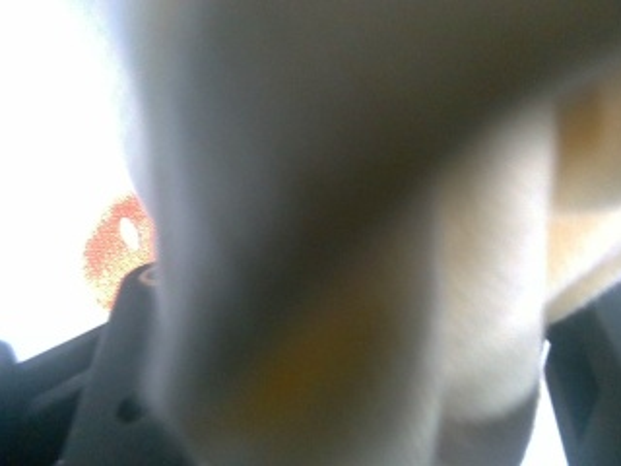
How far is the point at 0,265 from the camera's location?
13.5cm

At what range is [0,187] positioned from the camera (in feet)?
0.41

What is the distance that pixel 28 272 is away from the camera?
136 millimetres

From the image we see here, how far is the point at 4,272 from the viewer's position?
0.14 meters

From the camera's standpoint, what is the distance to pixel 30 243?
136 mm

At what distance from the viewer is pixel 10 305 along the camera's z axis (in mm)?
131
